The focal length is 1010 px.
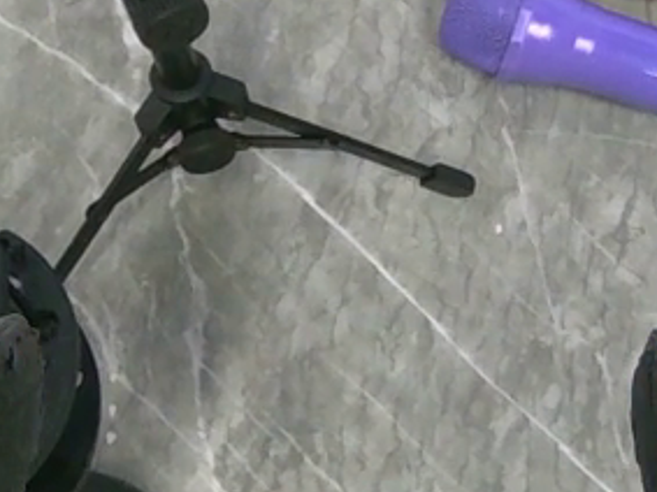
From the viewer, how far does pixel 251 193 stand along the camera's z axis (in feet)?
1.417

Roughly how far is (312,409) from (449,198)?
10.7 centimetres

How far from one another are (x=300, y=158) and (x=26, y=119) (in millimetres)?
121

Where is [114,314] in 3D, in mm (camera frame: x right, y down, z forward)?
(-87, 28, 417)

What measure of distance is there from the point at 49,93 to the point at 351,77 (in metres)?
0.133

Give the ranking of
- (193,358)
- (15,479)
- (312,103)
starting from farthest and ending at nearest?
(312,103)
(193,358)
(15,479)

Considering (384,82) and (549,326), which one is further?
(384,82)

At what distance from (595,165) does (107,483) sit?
0.241m

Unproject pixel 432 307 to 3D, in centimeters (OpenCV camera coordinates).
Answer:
(4.4, 2.5, 41.6)

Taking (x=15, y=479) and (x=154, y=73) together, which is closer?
(x=15, y=479)

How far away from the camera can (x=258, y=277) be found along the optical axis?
0.420 meters

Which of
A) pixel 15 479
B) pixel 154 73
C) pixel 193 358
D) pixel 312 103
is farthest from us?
pixel 312 103

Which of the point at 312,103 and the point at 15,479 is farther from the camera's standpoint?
the point at 312,103

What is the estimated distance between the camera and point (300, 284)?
41.9 centimetres

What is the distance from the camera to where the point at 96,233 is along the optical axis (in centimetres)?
39.7

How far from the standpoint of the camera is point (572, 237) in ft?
1.390

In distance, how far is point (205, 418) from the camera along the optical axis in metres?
0.404

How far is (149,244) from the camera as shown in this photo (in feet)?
1.395

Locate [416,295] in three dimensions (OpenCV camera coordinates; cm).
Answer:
(3.7, 2.1, 41.7)

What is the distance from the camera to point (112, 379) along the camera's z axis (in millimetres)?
409

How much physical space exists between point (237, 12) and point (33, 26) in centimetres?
9.2

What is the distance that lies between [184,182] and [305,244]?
0.059m

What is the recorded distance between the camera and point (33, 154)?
439mm
